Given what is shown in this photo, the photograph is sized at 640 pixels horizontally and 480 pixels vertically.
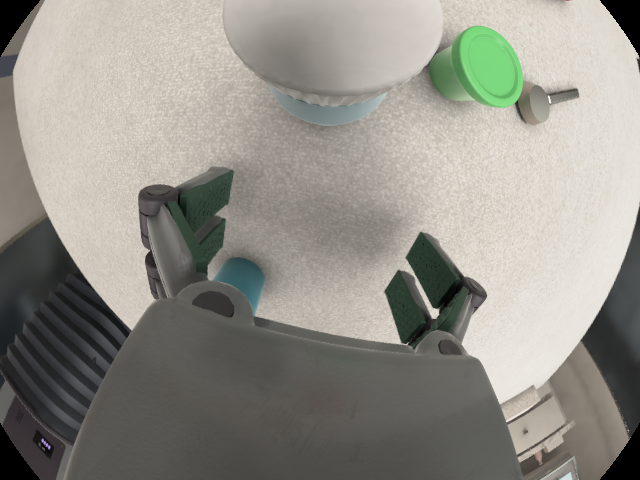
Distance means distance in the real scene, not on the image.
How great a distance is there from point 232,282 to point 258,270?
0.032 meters

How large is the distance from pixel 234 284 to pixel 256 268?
0.031 meters

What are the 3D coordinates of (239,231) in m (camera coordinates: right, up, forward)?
(-0.065, 0.007, 0.172)

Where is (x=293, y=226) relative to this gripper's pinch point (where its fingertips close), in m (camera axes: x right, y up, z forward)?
(-0.020, 0.010, 0.040)

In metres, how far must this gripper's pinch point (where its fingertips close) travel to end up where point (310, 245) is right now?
0.048

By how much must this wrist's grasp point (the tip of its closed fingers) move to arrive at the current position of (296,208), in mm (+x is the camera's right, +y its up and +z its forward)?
(-17, 22, 32)

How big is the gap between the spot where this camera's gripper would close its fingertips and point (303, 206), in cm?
4.1

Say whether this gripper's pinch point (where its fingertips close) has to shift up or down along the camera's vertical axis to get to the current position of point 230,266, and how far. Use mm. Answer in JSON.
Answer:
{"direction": "down", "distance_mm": 22}

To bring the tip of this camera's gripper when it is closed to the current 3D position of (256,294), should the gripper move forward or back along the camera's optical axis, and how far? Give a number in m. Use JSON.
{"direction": "forward", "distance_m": 0.037}

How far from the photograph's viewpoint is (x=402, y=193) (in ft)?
0.503

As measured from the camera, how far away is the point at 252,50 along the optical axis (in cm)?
2.2

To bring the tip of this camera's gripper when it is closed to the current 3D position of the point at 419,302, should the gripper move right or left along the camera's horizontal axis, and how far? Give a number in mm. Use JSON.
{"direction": "right", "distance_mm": 57}

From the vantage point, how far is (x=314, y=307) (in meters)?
0.212

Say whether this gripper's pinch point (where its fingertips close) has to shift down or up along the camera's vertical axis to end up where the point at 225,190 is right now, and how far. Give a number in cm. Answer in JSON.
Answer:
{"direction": "up", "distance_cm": 2.5}

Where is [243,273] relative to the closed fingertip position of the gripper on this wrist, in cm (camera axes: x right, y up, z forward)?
(-6.0, -2.7, 3.7)

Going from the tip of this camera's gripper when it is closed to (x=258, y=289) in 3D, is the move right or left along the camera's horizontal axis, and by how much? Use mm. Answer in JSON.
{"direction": "left", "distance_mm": 49}

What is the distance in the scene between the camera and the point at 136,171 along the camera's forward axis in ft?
0.471

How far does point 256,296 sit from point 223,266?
0.126 ft

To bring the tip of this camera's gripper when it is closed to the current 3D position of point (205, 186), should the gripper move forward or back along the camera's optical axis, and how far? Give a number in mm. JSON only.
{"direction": "back", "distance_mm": 47}

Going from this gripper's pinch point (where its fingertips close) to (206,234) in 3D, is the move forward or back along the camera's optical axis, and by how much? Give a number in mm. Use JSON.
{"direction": "back", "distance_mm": 25}
